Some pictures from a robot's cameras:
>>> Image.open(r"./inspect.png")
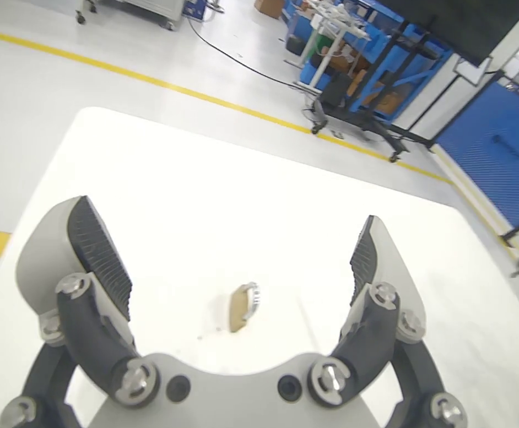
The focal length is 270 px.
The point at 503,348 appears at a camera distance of 1.6 ft.
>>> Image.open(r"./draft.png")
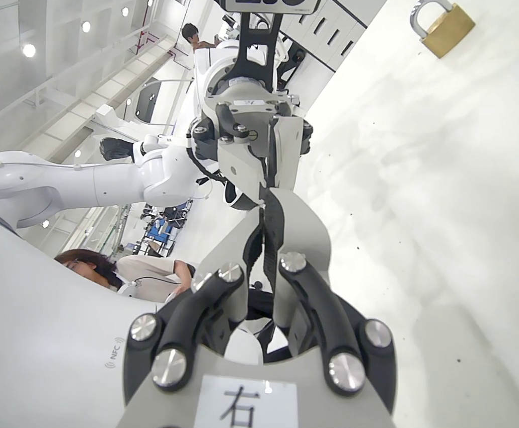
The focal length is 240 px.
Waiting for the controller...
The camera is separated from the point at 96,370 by 1.0 ft.
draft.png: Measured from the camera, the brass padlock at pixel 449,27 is 0.7 ft away.
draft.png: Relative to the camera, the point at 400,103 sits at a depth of 0.9 ft.
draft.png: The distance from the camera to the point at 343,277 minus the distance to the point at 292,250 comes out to 0.6 ft.
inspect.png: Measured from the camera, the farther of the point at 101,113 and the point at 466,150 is the point at 466,150.
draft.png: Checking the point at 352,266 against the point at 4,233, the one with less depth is the point at 352,266.
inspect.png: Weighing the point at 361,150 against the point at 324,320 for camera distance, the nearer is the point at 324,320.
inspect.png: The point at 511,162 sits 8.6 ft from the camera.
